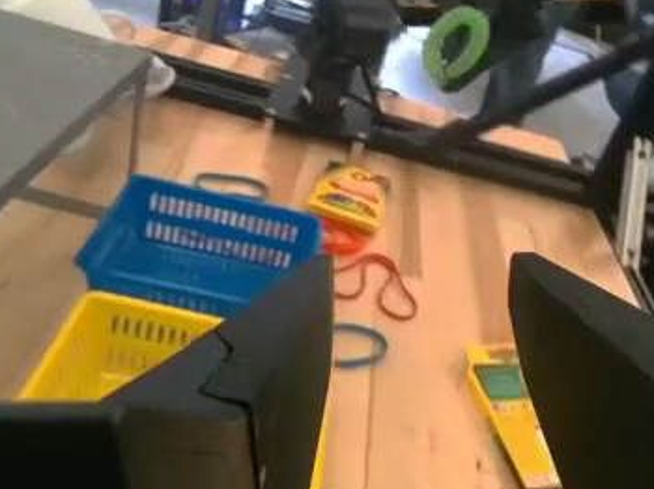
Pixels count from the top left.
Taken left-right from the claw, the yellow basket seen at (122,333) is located 164 mm to the left.
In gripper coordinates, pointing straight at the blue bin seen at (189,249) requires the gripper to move down.
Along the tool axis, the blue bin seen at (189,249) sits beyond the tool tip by 342 mm.
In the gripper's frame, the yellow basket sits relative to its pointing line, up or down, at 162 mm down.
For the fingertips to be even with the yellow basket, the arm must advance 214 mm.
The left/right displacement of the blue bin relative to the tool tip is 161 mm to the left.
